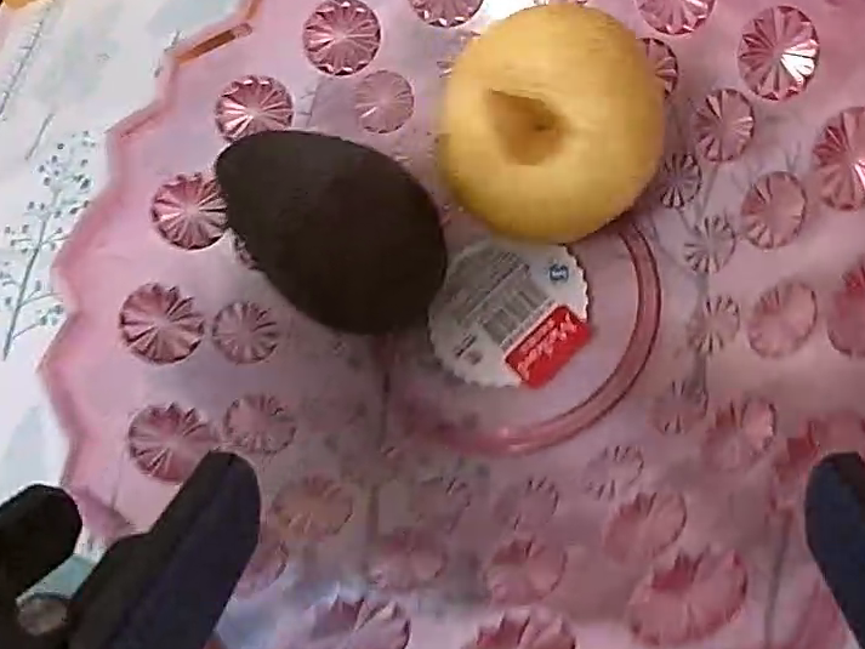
**Project the centers of the dark avocado and the apple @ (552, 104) onto the image's horizontal axis. Which end of the resulting interval, left or right, comes from the apple?**
right

**To line the dark avocado up horizontally with the apple in the image, which way should it not slide, right or left?**
left

